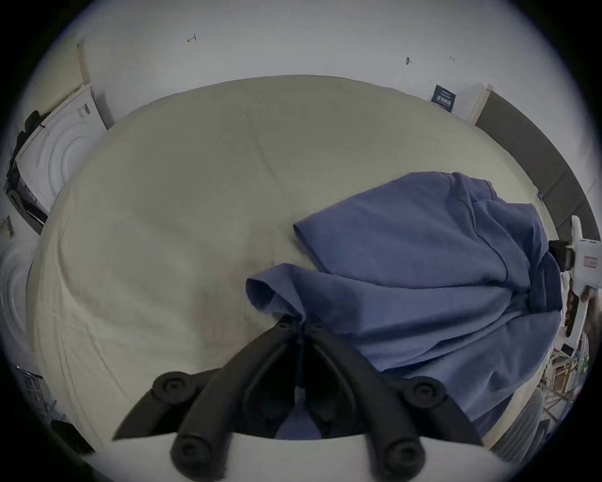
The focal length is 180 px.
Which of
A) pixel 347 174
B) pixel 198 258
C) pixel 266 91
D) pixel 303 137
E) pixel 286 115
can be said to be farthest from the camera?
pixel 266 91

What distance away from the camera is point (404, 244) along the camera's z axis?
0.586 feet

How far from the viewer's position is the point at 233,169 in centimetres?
18.0

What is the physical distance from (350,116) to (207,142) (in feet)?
0.829

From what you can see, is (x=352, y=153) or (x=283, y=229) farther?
(x=352, y=153)

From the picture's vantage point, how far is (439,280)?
0.562ft

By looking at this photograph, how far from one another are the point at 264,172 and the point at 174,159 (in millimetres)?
150

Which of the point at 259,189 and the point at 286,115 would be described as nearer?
the point at 259,189

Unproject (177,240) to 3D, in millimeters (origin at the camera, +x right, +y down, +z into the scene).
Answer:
(-113, -1, 137)

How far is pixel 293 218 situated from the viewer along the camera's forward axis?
0.154m

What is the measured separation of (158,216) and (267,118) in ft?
0.749

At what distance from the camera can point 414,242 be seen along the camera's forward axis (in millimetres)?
181

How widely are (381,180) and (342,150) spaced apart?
0.066m

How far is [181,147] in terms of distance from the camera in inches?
8.23

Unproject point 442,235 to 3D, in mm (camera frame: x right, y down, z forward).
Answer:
(180, -8, 182)

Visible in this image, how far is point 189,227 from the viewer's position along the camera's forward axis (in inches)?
5.65

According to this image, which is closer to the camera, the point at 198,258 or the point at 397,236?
the point at 198,258

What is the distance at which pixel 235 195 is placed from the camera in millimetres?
162

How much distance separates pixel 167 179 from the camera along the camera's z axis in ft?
0.572

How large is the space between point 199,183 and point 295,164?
109 millimetres

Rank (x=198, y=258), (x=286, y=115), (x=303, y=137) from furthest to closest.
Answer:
(x=286, y=115), (x=303, y=137), (x=198, y=258)

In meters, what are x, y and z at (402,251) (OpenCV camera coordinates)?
(0.112, 0.011, 0.177)

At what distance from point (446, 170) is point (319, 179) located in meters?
0.234
